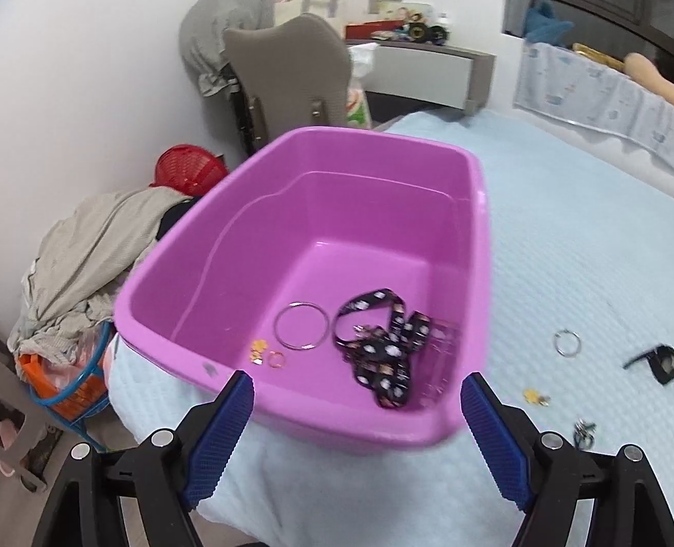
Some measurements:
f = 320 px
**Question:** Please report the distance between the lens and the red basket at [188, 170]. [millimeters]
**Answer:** around 960 mm

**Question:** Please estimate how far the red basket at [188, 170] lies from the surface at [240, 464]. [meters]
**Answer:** around 0.973 m

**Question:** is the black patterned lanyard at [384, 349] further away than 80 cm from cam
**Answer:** no

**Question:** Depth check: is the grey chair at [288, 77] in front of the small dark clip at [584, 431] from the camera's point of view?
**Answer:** no

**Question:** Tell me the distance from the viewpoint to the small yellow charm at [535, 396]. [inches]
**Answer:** around 12.0 in

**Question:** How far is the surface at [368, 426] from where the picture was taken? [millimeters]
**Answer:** around 132 mm

